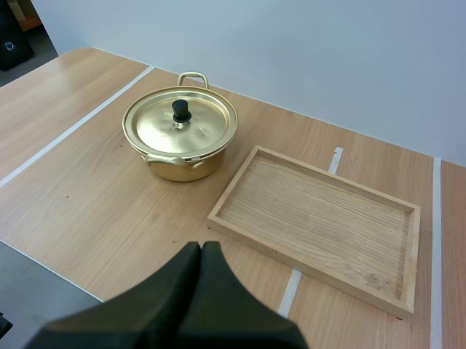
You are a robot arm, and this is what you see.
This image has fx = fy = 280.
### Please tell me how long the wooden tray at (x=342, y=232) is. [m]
approx. 0.259 meters

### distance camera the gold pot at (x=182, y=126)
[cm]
approx. 41.1 centimeters

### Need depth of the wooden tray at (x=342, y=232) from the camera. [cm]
approx. 38.8 centimeters

